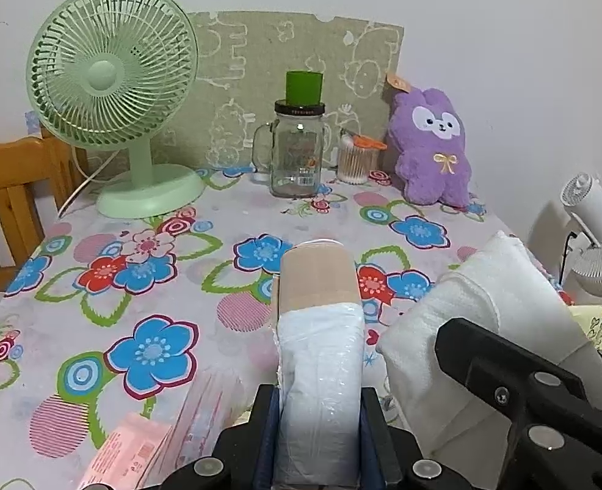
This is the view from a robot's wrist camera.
Question: What's nearer the camera in this picture, the floral tablecloth at (163, 313) or the plastic-wrapped white-and-beige tissue pack at (319, 362)?
Answer: plastic-wrapped white-and-beige tissue pack

Question: camera to pixel (395, 352) longer than camera to pixel (291, 175)? (yes/no)
Answer: no

Question: Range to pixel (601, 311) in m? No need to be exact. Digits only.
Answer: 0.22

Question: What's the z-distance of pixel (245, 343) from the camera in m? No need to be exact. Digits only.
Answer: 0.31

Question: How far away from the viewer does pixel (220, 481) sit in m? No need to be exact. Digits only.
Answer: 0.07

Question: How far away does pixel (182, 229) sit from the point where this was shot in m? No need to be exact. Digits only.
Answer: 0.47

Question: how far away is the floral tablecloth at (163, 313) from the plastic-wrapped white-and-beige tissue pack at (319, 362)
Give it in m. No need to be exact. Digits only.
Answer: 0.26

Question: Calculate the distance from pixel (336, 273) to pixel (291, 175). Give it in m. No need to be exact. Digits only.
Answer: 0.42

